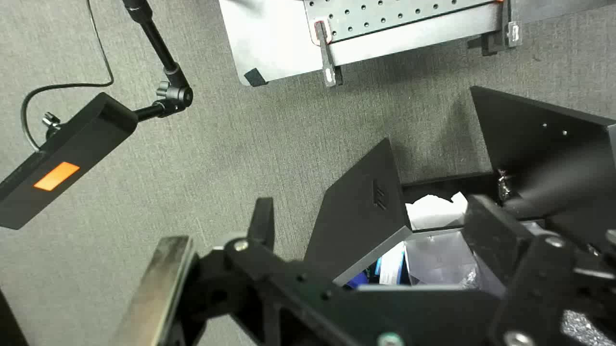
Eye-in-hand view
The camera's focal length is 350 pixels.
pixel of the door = (x=359, y=211)
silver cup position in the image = can't see any silver cup
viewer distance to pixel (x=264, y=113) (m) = 1.47
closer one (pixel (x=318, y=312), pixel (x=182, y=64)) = pixel (x=318, y=312)
